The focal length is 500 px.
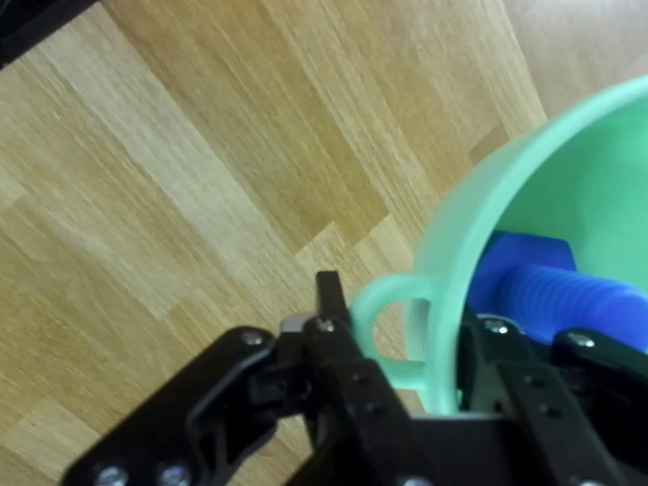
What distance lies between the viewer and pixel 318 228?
0.252 metres

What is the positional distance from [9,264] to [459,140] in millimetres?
226

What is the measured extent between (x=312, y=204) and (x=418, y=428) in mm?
164

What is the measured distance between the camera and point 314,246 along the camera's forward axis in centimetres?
25.4

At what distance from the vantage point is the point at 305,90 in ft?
0.747

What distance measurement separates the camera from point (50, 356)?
211mm

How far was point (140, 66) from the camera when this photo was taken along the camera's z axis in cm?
19.6

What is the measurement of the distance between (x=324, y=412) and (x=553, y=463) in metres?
0.043

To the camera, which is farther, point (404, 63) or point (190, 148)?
point (404, 63)

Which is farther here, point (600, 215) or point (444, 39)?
point (444, 39)

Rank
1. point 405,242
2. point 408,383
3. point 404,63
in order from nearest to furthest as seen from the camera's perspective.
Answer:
point 408,383, point 404,63, point 405,242

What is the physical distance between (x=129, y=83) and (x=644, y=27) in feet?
0.973

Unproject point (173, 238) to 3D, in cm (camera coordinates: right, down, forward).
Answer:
(-6.9, -0.2, 22.1)

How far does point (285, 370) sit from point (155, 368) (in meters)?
0.141

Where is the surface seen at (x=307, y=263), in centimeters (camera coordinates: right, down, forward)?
(-0.9, 1.1, 25.5)

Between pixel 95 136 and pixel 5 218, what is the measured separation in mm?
48

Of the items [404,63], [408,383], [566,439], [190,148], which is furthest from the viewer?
[404,63]

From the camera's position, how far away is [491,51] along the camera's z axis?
0.265 meters

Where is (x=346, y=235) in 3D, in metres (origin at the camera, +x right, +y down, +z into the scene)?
(0.012, -0.004, 0.261)

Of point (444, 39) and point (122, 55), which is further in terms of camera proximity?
point (444, 39)

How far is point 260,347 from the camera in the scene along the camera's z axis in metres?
0.116

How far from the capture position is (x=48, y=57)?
18.3 centimetres

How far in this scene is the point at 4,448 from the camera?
8.37 inches
